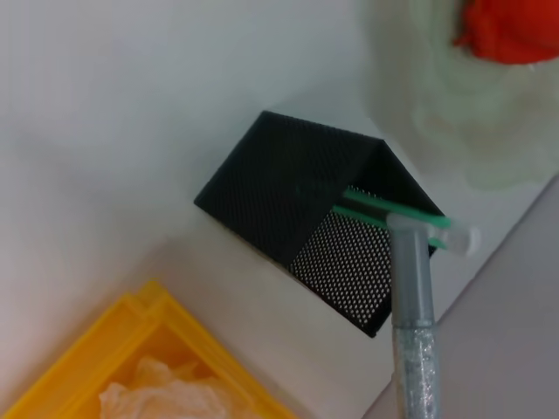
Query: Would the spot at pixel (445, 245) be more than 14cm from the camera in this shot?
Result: Yes.
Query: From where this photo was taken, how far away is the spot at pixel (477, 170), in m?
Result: Approx. 0.399m.
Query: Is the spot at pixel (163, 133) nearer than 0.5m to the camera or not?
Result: Yes.
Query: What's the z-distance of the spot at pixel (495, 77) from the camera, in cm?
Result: Approx. 39.8cm.
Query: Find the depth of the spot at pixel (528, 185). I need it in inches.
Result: Approx. 18.2in.
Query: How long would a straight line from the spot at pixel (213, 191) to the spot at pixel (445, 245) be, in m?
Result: Approx. 0.129m.
